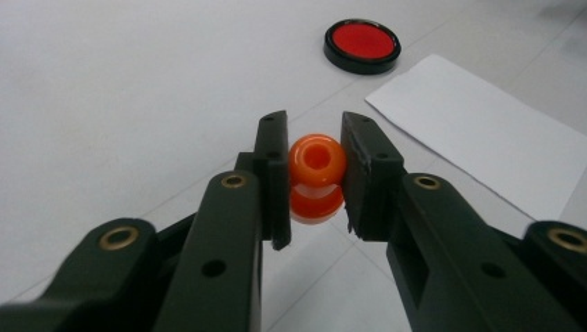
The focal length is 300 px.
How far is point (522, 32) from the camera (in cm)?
32.2
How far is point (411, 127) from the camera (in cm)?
22.6
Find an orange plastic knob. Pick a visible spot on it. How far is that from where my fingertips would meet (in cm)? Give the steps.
Where the fingertips would meet: at (306, 153), depth ~ 10.8 cm
Orange plastic knob: at (316, 152), depth ~ 10.6 cm
Ahead = object depth - fingertip depth = 10.6 - 10.8 = -0.2 cm
Right of the fingertips ~ 0.3 cm
Down from the fingertips ~ 0.0 cm
Total distance = sqrt(ahead**2 + right**2 + down**2) = sqrt((-0.2)**2 + 0.3**2 + 0.0**2) = 0.4 cm
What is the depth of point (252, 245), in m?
0.06
